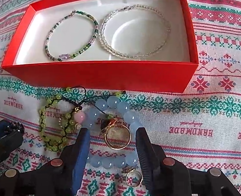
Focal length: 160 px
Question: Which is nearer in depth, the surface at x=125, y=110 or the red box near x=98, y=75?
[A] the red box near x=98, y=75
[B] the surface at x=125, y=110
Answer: A

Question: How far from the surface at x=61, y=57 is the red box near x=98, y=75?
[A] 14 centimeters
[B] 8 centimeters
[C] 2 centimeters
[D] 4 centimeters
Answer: D

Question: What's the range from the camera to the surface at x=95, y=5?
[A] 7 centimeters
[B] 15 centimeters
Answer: B

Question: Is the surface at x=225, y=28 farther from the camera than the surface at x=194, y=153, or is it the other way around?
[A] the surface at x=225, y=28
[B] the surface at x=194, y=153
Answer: A

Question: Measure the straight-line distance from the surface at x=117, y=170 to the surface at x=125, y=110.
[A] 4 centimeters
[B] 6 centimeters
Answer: B

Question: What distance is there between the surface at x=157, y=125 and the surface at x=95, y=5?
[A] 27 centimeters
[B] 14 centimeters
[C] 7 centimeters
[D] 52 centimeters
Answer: B

